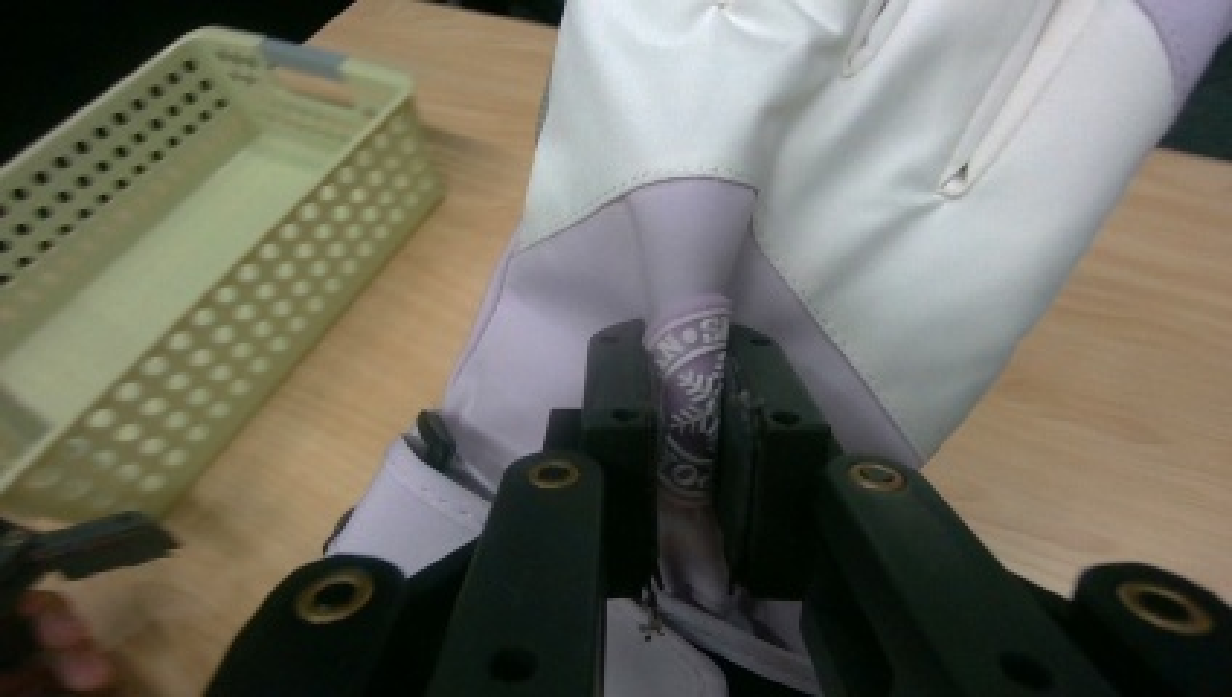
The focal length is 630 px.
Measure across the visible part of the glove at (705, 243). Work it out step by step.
Physical size ~ 9.4 cm
Edge pixels: (532, 169), (999, 370)
Apparent size = sqrt((999 - 532)**2 + (370 - 169)**2) = 508 px
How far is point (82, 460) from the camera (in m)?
0.276
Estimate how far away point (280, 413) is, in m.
0.350
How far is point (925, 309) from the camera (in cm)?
10.8
